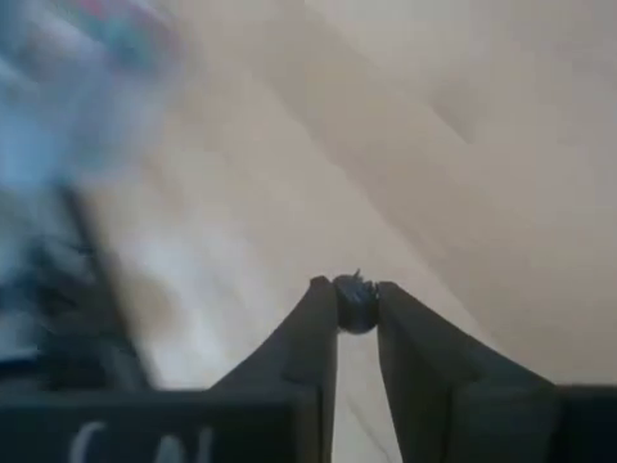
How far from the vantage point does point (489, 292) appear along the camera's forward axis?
153 mm

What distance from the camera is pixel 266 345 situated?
2.65 inches

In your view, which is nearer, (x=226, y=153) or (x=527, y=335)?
(x=527, y=335)

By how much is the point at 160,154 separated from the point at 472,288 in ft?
0.829

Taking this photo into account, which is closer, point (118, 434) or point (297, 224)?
point (118, 434)

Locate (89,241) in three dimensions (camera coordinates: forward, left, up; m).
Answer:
(0.363, 0.188, -0.008)

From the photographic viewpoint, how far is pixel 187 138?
30.1 cm

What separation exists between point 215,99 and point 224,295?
5.30 inches

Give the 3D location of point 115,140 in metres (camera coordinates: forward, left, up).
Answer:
(0.375, 0.171, 0.080)

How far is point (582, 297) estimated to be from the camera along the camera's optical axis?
13.4 cm

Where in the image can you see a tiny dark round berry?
(355, 309)

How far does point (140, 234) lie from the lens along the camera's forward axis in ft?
1.043

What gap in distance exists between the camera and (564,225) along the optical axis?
0.462ft

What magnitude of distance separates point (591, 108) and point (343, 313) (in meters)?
0.116

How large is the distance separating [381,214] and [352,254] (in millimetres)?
23

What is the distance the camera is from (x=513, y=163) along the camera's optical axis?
15.5 centimetres

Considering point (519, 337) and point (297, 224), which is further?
point (297, 224)

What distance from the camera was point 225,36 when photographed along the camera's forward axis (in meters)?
0.293
